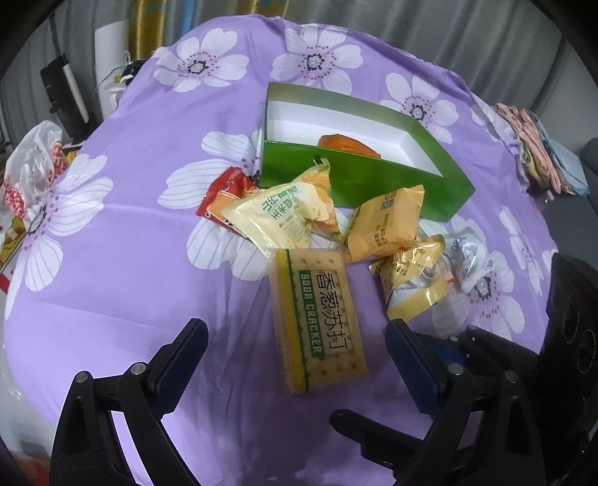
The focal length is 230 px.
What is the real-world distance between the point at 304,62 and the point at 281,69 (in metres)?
0.06

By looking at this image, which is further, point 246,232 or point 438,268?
point 438,268

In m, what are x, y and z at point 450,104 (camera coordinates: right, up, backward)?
(0.421, 0.414, -0.421)

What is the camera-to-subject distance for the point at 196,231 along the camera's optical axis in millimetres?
189

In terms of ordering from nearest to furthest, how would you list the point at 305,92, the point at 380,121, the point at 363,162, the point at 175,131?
the point at 363,162
the point at 175,131
the point at 305,92
the point at 380,121

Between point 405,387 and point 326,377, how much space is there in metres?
0.07

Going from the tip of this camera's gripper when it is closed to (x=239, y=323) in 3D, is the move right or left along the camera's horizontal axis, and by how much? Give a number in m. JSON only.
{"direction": "left", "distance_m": 0.040}

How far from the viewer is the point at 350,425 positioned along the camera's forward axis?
8.3cm

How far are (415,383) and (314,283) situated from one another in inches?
3.92

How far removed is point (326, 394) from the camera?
0.14 metres

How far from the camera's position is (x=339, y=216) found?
0.24 m

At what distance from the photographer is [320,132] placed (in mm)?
331

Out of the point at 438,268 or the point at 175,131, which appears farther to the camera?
the point at 175,131

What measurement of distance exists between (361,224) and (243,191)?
11.0 cm

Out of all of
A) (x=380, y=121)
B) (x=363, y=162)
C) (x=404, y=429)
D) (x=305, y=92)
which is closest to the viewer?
(x=404, y=429)

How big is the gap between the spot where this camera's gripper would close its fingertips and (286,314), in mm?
15

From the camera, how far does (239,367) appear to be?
13.5cm

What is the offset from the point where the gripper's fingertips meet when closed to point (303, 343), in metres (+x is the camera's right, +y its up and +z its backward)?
(0.004, -0.020, -0.005)

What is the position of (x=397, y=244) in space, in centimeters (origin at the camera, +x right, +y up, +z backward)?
(7.2, 0.8, -15.3)

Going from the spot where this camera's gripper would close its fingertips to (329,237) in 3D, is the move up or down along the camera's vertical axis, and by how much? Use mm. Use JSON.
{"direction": "up", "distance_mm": 51}

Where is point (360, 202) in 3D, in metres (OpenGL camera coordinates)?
(0.069, 0.057, -0.240)

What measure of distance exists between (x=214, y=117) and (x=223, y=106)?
48mm

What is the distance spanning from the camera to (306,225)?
18.1 centimetres

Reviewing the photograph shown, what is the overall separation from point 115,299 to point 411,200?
26.2 centimetres

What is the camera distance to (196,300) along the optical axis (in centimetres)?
15.5

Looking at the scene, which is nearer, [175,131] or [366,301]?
[366,301]

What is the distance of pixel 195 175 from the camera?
0.23m
